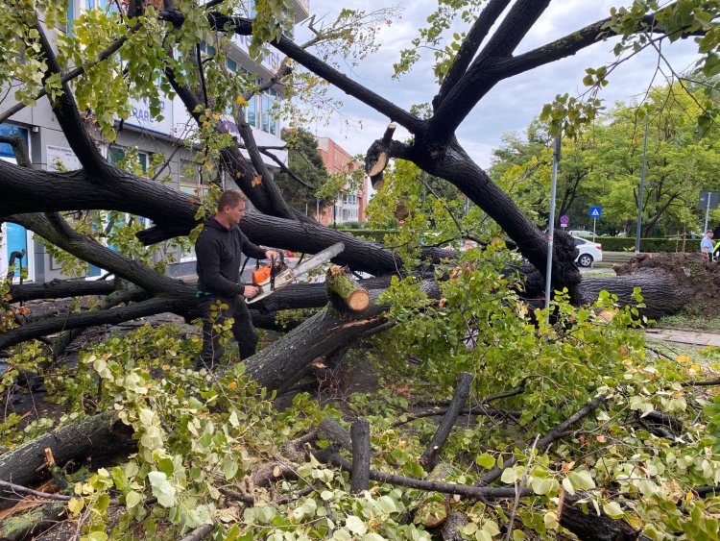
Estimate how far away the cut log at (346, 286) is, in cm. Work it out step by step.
Edge pixels: (327, 271), (366, 309)
Actual span ≈ 36.5 cm
Span in pixels = sqrt((366 - 327)^2 + (309 - 271)^2) = 54 px
Focal length ≈ 460 px
Distance from the camera = focal length * actual span / span in pixels = 460 * 36.5 / 54 = 310.9 cm
